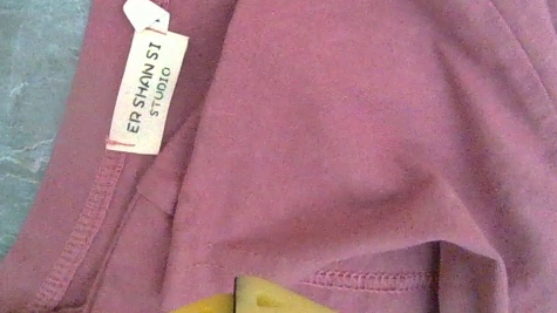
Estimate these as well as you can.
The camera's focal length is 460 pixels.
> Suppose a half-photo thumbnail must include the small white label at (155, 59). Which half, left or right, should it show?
Left
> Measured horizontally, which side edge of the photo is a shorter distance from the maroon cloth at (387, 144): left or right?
Right
